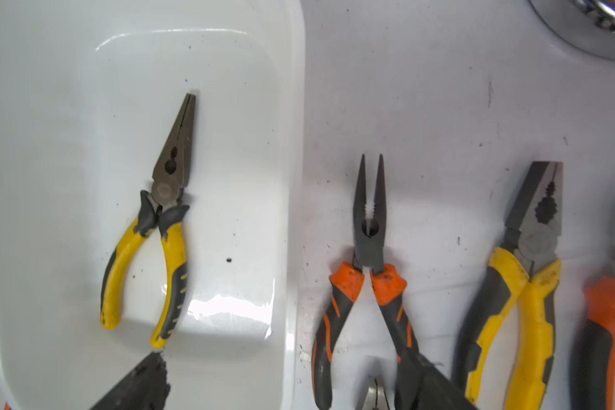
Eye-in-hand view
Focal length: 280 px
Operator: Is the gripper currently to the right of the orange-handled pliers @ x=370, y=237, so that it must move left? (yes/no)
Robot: no
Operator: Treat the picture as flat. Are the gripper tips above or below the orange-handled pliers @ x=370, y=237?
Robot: below
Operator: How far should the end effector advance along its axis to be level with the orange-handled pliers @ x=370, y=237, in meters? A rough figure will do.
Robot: roughly 0.09 m
